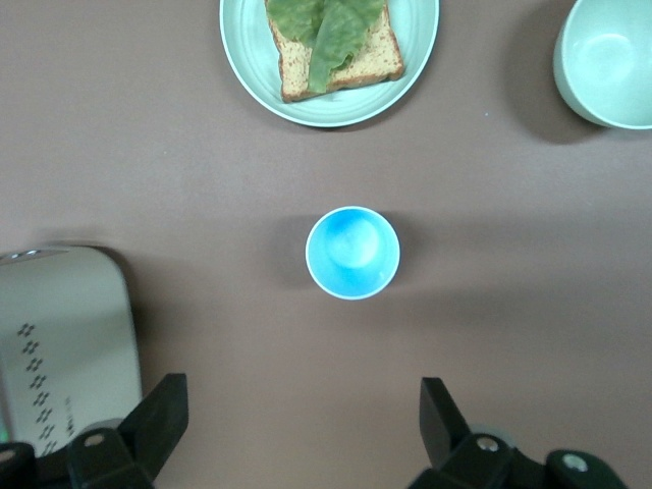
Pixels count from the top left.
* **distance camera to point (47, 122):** 16.0 inches.
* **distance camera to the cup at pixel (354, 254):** 15.9 inches.
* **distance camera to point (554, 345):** 16.1 inches.
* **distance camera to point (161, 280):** 16.7 inches.
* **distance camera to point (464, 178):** 15.4 inches.
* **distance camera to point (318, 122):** 14.6 inches.
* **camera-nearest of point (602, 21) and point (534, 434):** Point (602, 21).
